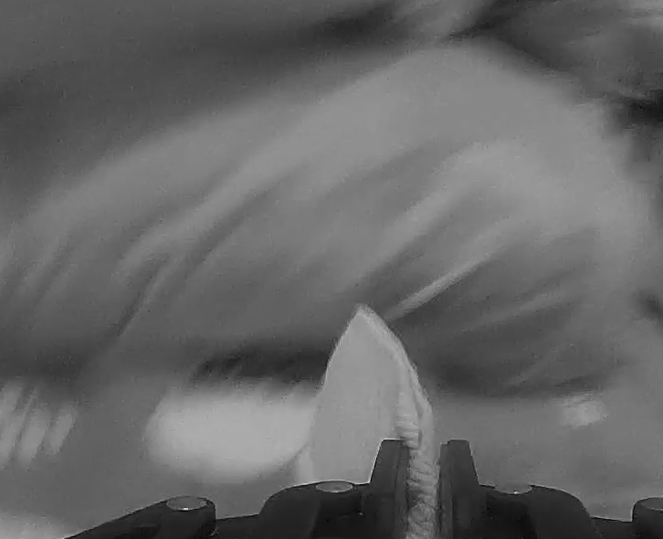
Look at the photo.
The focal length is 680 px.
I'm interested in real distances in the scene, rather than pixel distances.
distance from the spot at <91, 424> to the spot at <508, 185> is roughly 26.8 centimetres
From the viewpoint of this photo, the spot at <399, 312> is 41.2 centimetres away.
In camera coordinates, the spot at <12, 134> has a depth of 33.7 centimetres.
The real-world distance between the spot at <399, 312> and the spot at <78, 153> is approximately 20.9 centimetres.
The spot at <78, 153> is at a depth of 34.4 centimetres.
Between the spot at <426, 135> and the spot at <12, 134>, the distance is 23.3 centimetres.
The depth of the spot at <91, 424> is 33.6 centimetres.
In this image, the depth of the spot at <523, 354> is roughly 44.0 centimetres.
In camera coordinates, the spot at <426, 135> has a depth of 38.4 centimetres.
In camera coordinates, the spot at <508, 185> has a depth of 38.9 centimetres.
